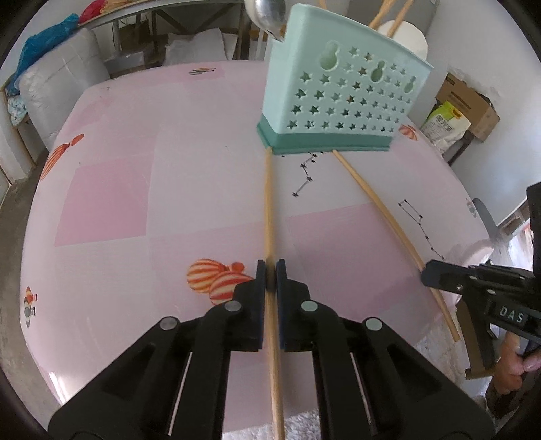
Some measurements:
Query: Under 5in from the camera, the wooden chopstick @ x=268, y=202? Write 1 for yes and 0 for no.
Result: 0
Query: Quick one: depth of the mint-green utensil holder @ x=338, y=98 (inches)? Round it. Number only.
Result: 6
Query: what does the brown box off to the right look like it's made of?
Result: it looks like it's made of cardboard.
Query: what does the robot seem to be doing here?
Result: picking up chopsticks
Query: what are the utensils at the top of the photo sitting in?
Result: a mint-green holder with holes
